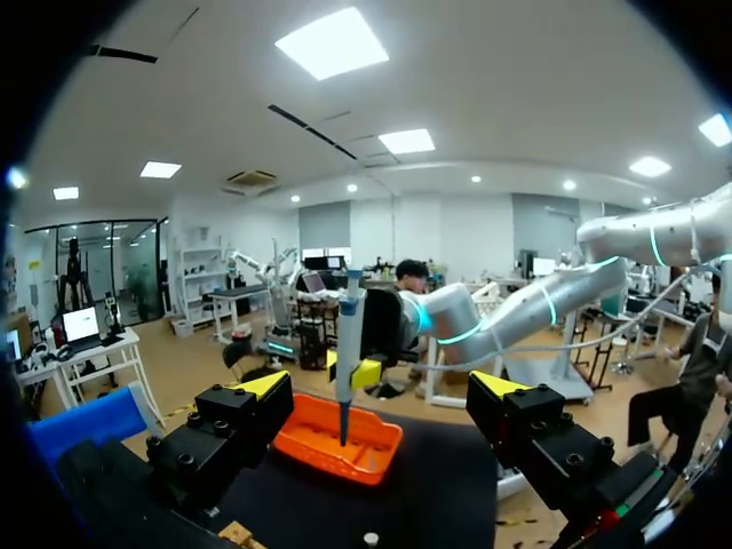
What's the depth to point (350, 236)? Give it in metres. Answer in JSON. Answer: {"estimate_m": 5.611}
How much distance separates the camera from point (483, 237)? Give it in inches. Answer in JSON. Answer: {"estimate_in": 183.3}
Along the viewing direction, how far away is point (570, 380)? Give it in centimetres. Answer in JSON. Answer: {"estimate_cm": 159.4}
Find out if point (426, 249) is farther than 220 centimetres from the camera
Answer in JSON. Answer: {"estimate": true}
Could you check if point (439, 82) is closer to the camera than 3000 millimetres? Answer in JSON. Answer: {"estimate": true}
